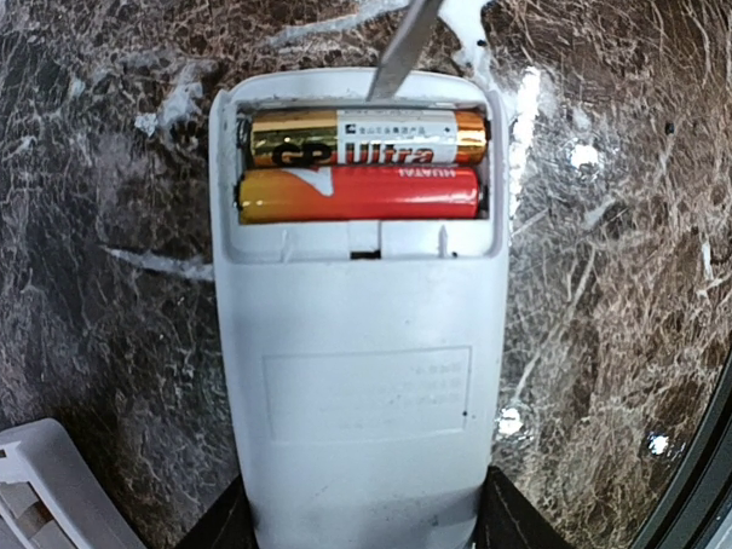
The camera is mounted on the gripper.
Question: What is the range offset of the spot at pixel column 167, row 434 behind the spot at pixel column 236, row 400 in cm? Round it.
Answer: 2 centimeters, approximately.

Question: Distance of the spot at pixel column 236, row 279 from the lens in cm? Round it.
Answer: Depth: 7 centimeters.

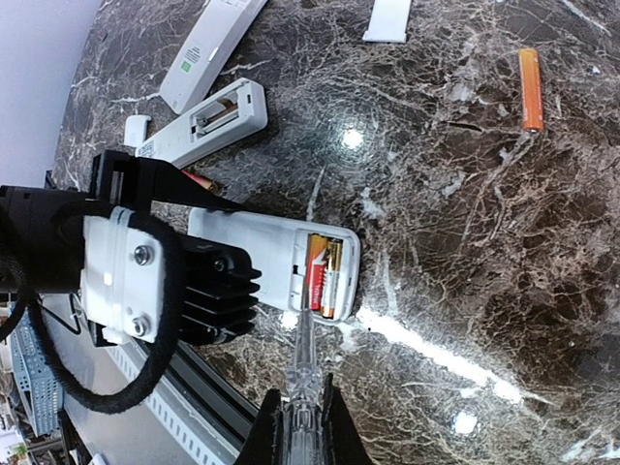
Question: What is the range offset of the spot at pixel column 230, row 376 behind the spot at pixel column 40, row 255 in cm? Round it.
Answer: 12 centimeters, approximately.

Question: Distance of the spot at pixel column 87, row 238 from the lens in cm? Round it.
Answer: Depth: 12 centimeters.

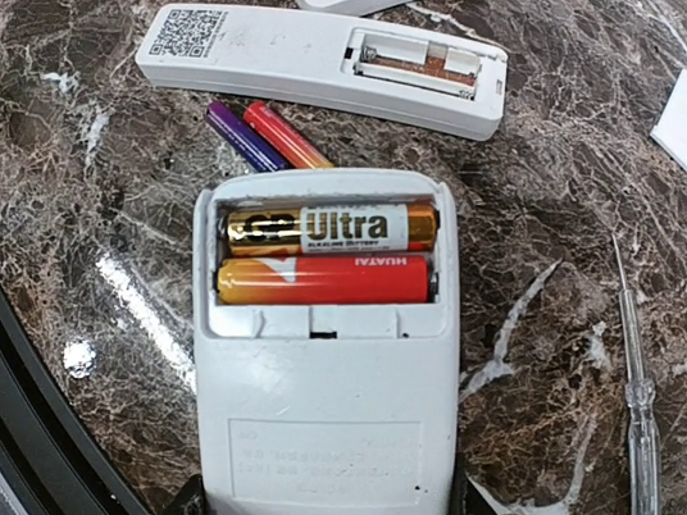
Question: Distance of the spot at pixel column 522, row 346 from the lens in cm? Round it.
Answer: Depth: 15 centimeters.

